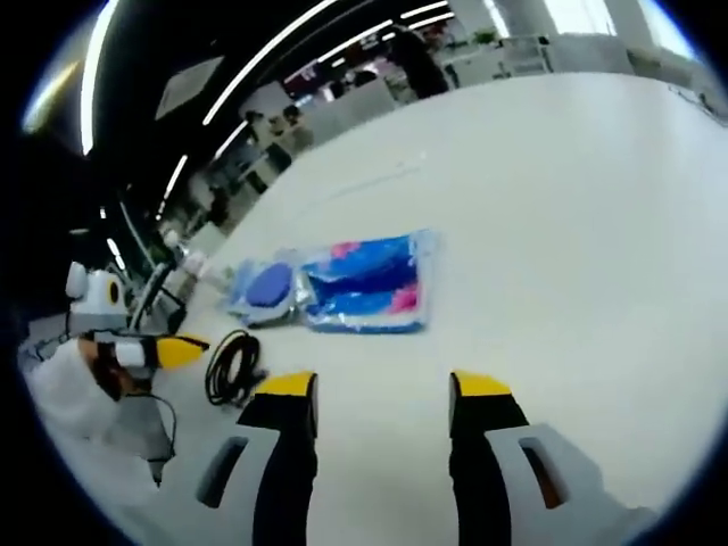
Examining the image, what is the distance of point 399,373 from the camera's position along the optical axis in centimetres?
16.2

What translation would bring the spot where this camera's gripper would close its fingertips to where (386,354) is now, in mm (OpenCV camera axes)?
(-4, 13, 51)

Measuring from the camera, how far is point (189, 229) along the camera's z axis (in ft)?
11.601

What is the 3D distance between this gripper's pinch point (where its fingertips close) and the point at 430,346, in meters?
0.047

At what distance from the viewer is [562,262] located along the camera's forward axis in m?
0.146

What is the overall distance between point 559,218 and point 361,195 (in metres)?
0.299

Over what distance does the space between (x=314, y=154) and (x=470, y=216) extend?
86.7 cm

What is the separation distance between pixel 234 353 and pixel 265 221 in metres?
0.420

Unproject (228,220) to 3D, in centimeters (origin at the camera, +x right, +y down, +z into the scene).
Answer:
(-270.4, -85.5, 374.3)

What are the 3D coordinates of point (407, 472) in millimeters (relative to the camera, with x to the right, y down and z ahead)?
(20, 129, 109)

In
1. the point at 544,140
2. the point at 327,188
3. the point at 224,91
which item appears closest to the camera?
the point at 544,140

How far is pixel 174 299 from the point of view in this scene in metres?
1.280

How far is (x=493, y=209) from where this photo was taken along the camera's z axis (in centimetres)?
21.8

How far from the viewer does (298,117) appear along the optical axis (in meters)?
2.253

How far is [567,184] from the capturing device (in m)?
0.184

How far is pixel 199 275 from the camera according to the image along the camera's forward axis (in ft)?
1.198

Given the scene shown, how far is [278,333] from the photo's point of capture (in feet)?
0.858

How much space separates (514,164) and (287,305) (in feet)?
1.066

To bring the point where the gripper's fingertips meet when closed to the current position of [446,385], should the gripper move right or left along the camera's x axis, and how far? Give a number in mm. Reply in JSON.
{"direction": "right", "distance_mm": 35}

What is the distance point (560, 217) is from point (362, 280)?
195 mm

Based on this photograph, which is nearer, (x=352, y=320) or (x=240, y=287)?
(x=352, y=320)

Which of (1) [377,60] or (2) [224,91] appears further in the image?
(2) [224,91]

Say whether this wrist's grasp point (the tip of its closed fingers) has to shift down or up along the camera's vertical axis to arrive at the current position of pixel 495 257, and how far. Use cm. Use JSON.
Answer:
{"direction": "up", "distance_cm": 6.3}

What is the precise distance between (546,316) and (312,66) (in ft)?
13.422

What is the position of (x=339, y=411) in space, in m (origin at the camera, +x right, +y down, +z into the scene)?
(-0.029, 0.113, 0.162)

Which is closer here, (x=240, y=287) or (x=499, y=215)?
(x=499, y=215)

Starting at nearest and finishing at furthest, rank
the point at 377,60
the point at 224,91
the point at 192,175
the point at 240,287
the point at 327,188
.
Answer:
1. the point at 240,287
2. the point at 327,188
3. the point at 377,60
4. the point at 224,91
5. the point at 192,175
